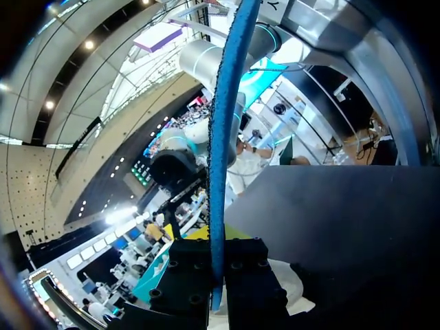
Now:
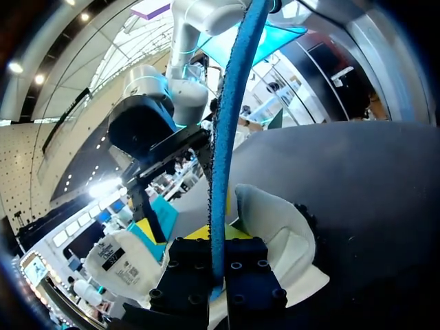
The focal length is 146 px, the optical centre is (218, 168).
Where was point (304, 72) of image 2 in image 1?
[307, 92]
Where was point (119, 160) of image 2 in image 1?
[134, 189]
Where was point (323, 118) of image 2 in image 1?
[330, 136]
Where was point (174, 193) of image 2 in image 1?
[193, 223]
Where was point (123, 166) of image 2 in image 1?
[138, 194]
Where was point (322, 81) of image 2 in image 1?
[324, 98]
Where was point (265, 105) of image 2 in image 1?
[274, 130]
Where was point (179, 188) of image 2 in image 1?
[197, 218]
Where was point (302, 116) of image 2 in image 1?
[310, 136]
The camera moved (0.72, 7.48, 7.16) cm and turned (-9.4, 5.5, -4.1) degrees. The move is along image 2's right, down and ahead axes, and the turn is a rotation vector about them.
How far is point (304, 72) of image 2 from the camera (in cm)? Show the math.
Same point in image 1: (307, 92)
Lens distortion: too large to triangulate
Depth by eye ≈ 120.6 cm
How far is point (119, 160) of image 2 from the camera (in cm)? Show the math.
Same point in image 1: (134, 189)
Lens distortion: too large to triangulate
Depth by eye ≈ 535.2 cm
